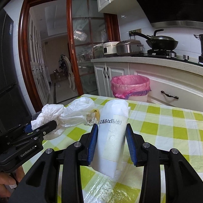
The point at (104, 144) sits 0.097 metres from the camera.
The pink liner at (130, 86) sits 0.469 metres from the camera.
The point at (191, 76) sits 0.303 metres from the camera.
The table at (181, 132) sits 0.222 metres from the camera.
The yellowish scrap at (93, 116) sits 0.339 metres from the camera.
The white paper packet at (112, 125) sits 0.107 metres from the camera.
